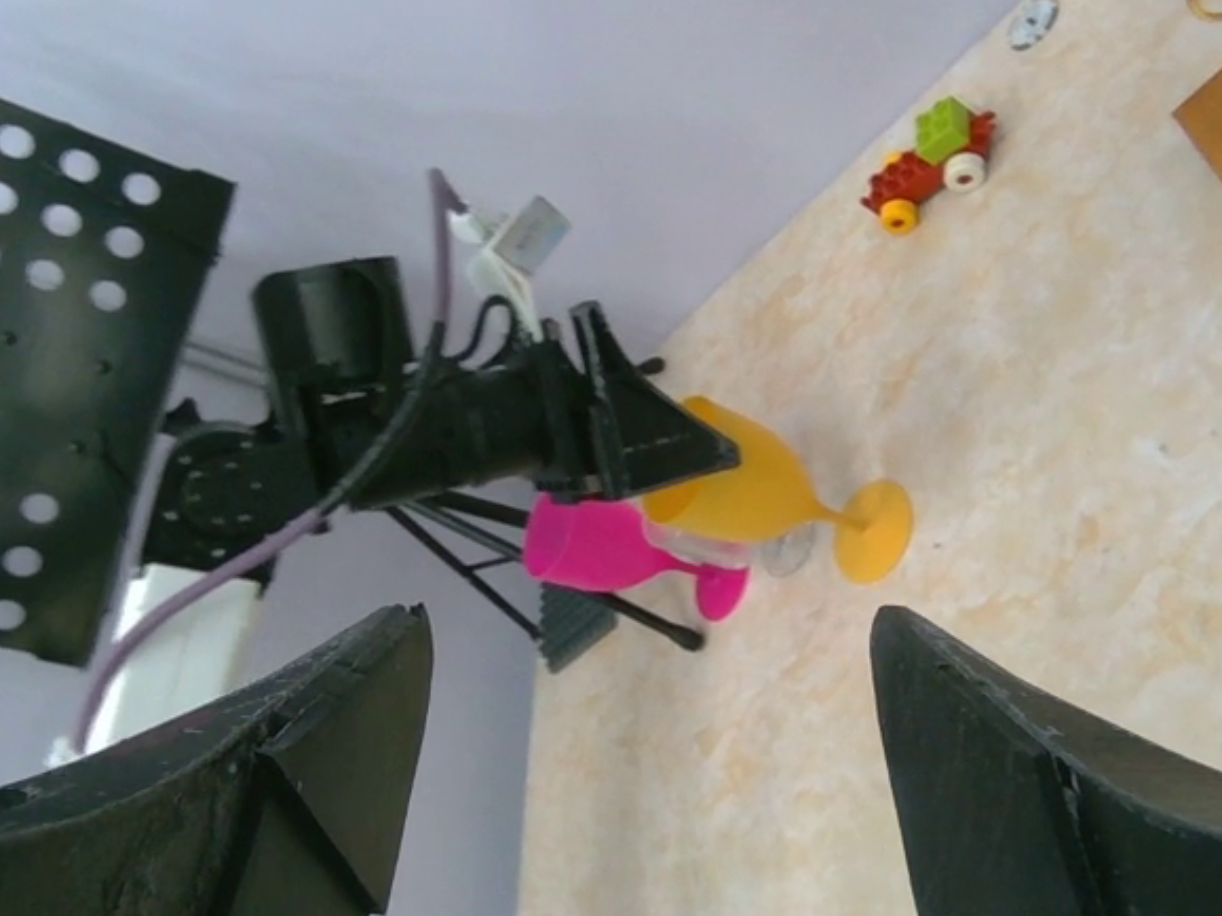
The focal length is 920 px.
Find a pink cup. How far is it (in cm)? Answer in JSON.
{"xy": [589, 551], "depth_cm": 67.9}
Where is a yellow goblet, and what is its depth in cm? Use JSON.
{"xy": [743, 505], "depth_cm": 55.3}
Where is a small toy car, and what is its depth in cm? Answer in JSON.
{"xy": [948, 157], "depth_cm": 64.5}
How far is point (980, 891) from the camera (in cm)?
9.8
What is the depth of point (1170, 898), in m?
0.06
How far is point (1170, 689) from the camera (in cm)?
43.3
